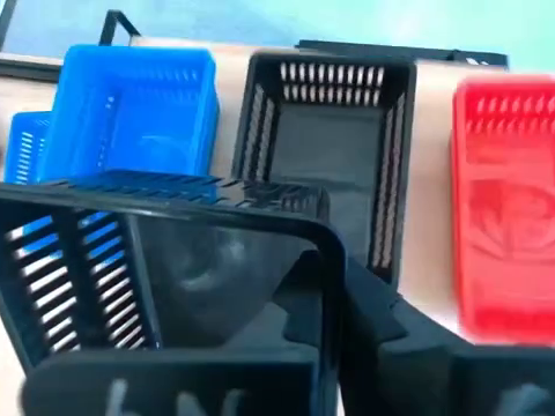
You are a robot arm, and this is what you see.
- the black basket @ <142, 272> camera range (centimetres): 15
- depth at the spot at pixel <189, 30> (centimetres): 143
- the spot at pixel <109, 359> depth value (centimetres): 3
